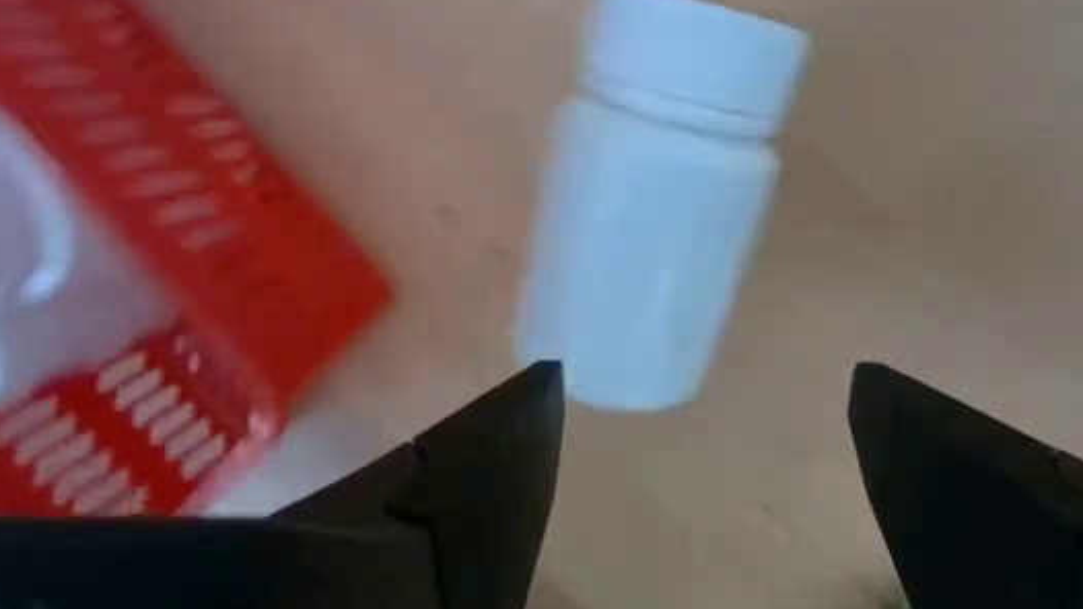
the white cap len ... 0.037 metres
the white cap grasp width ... 0.017 metres
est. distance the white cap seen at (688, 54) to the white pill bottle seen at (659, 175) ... 0.020 metres
